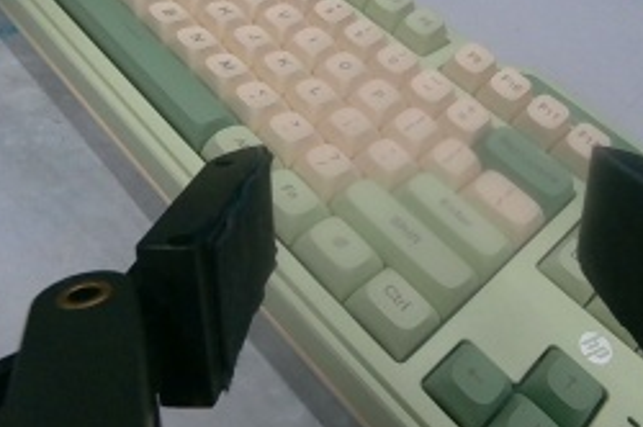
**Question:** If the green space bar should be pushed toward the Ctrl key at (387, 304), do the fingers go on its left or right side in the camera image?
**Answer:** left

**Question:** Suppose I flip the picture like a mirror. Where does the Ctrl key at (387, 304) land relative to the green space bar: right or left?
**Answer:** left

